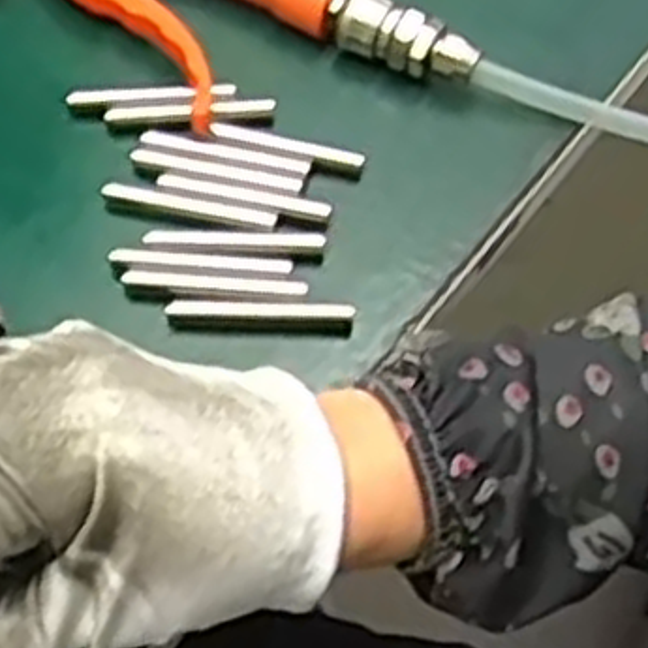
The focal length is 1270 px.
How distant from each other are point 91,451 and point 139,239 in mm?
153

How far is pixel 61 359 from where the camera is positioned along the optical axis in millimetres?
291

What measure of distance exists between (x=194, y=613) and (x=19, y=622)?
0.04m

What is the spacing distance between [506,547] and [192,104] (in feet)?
0.65

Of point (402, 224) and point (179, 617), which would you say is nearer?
point (179, 617)

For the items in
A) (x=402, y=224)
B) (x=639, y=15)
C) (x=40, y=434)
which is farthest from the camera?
(x=639, y=15)

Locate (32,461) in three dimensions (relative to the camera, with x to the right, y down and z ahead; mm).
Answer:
(-62, 29, 267)

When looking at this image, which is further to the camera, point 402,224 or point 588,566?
point 402,224

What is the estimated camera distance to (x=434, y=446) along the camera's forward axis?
0.32 m

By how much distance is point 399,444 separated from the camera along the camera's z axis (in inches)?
12.55

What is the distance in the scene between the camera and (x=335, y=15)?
45.3cm

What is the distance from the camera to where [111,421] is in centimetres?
27.3

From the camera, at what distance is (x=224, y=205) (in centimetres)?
41.9

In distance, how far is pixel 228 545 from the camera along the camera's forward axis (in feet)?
0.94

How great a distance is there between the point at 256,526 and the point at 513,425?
7.0 cm

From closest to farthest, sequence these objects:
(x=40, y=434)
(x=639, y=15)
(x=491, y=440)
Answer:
1. (x=40, y=434)
2. (x=491, y=440)
3. (x=639, y=15)

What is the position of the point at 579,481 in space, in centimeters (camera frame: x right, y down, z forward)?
(6.4, 4.0, 32.6)

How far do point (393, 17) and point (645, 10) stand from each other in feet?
0.35

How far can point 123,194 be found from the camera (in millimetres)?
421

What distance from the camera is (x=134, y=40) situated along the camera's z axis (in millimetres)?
460

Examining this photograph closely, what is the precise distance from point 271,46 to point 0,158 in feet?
0.35

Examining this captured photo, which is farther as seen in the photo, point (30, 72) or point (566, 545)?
point (30, 72)

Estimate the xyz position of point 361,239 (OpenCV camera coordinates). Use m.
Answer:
(0.012, -0.028, 0.421)
